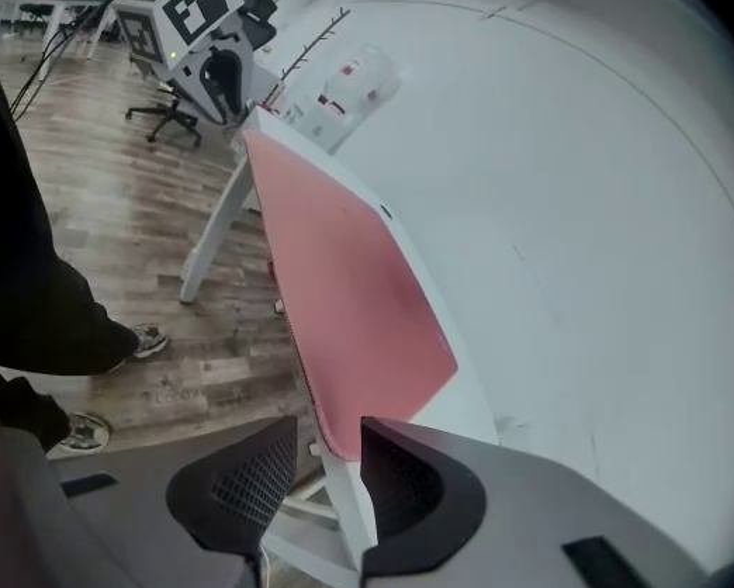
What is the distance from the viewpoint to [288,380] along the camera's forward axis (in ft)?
3.04

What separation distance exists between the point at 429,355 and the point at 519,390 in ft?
1.98

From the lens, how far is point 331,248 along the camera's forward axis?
0.23m

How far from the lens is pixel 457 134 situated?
2.733 ft

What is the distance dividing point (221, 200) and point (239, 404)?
741 mm

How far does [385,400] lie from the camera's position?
0.572 feet

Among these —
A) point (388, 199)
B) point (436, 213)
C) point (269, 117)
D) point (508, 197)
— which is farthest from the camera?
point (388, 199)

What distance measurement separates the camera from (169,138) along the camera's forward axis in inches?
40.48

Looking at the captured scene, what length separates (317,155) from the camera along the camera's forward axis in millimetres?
460

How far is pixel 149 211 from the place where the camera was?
0.71 metres

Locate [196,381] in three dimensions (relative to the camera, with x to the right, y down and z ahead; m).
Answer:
(-0.622, 0.322, 0.587)

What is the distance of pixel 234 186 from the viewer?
0.44 metres

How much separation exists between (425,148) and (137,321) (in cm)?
142.0

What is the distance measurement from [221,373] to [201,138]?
81.04 inches

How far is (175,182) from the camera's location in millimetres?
924

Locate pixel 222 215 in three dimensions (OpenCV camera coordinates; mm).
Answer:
(-393, -227, 493)

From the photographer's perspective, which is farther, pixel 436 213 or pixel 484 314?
pixel 436 213

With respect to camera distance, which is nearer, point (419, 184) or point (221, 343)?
point (221, 343)

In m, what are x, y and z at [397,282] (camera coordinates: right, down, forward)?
(0.052, -0.021, 0.369)

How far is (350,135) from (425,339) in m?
1.35

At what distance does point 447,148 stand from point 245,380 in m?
1.35

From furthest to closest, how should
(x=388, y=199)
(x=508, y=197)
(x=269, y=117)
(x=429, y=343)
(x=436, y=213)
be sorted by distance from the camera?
(x=388, y=199), (x=436, y=213), (x=508, y=197), (x=269, y=117), (x=429, y=343)
